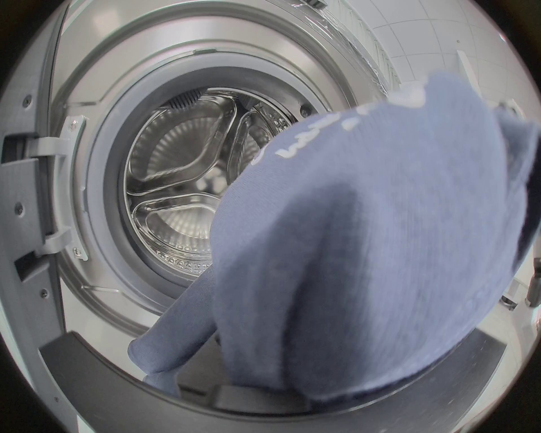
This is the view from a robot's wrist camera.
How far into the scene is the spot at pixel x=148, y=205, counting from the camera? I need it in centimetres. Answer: 32.5 centimetres
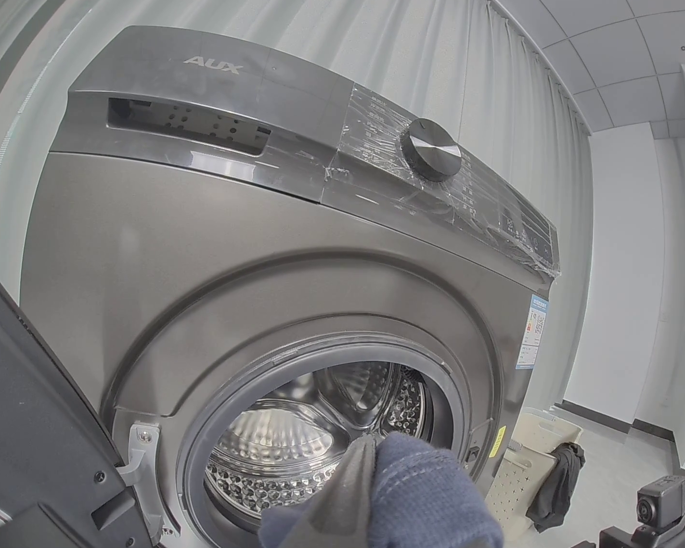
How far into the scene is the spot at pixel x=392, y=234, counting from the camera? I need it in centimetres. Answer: 20.1 centimetres
